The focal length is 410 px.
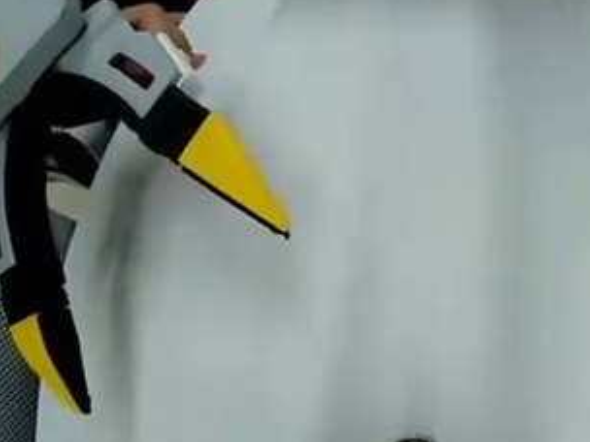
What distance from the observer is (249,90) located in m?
0.278

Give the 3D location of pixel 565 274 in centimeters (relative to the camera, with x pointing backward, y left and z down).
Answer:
(-15.6, -12.2, 2.1)

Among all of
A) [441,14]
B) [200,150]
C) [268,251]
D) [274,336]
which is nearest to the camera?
[200,150]

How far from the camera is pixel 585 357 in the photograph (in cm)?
13.5

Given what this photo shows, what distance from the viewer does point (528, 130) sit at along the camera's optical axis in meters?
0.201

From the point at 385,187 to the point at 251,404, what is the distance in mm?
124

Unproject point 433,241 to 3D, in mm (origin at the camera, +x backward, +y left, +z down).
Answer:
(-183, -64, 9)

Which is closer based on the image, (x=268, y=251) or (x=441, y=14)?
(x=268, y=251)

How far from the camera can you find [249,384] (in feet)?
0.577

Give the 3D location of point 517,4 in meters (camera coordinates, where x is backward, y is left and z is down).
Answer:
(-0.267, -0.159, -0.187)

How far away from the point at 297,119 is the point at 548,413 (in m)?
0.210

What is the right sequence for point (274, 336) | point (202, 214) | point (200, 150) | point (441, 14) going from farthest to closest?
point (441, 14) > point (202, 214) > point (274, 336) > point (200, 150)

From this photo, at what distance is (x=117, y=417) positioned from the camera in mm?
189

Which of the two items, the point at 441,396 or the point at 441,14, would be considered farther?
the point at 441,14

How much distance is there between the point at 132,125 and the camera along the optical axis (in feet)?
0.487

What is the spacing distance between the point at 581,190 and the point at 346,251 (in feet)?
0.412

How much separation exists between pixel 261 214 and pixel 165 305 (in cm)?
10.2

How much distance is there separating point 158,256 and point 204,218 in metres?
0.035

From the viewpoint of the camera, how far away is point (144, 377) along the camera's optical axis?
0.195 meters

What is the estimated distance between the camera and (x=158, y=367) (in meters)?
0.195

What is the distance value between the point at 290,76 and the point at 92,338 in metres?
0.206

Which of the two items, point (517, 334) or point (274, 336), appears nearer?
point (517, 334)

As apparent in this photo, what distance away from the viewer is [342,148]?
0.227 meters
